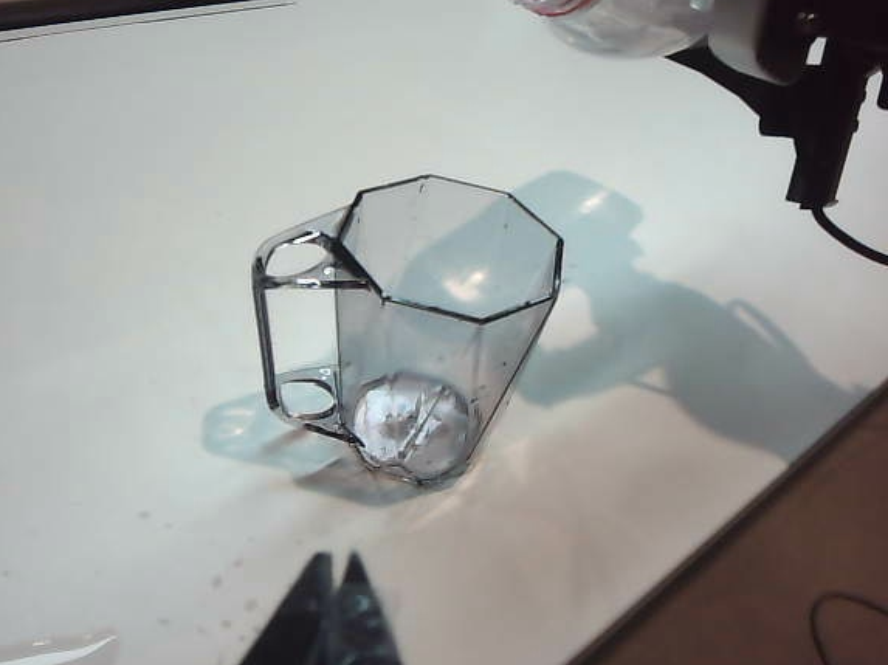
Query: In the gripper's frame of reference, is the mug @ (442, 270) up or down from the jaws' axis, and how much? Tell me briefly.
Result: Move the gripper 5.0 cm down.
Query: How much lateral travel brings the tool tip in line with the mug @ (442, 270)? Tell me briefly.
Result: 2.3 cm right, roughly.
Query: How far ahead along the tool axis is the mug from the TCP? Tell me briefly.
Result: Estimated 19.3 cm.
